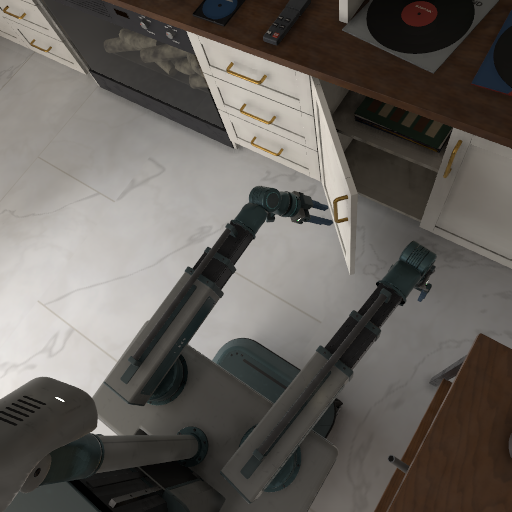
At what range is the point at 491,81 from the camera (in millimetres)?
1164

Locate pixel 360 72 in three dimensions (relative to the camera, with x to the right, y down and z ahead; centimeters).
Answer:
(29.9, -52.5, 126.3)

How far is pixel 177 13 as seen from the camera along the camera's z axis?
4.923 feet

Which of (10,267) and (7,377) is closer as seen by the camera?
(7,377)

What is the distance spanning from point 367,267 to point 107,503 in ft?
4.614

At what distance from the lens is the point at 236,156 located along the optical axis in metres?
2.188

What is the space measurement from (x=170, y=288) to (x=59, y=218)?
753 mm

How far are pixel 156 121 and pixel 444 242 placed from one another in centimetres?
157.1

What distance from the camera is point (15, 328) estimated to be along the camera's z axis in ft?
6.791

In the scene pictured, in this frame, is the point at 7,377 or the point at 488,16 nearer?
the point at 488,16

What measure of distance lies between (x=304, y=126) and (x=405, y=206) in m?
0.539

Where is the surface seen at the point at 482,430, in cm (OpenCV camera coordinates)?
(48.8, 37.6, 95.1)

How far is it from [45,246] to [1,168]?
2.053 ft

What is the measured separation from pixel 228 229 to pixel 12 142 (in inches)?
81.08

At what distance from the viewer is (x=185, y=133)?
90.68 inches

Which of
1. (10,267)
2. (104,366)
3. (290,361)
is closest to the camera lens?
(290,361)

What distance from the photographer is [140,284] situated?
6.657 ft

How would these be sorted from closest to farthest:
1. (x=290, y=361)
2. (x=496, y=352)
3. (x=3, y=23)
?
(x=496, y=352) < (x=290, y=361) < (x=3, y=23)

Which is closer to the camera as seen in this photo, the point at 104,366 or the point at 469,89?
the point at 469,89

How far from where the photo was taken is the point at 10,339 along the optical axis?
205.3 cm

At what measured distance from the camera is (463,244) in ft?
5.544

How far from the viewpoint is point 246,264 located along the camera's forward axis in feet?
6.445

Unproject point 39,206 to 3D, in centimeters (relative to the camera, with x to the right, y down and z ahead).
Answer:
(-113.3, -25.9, 231.1)
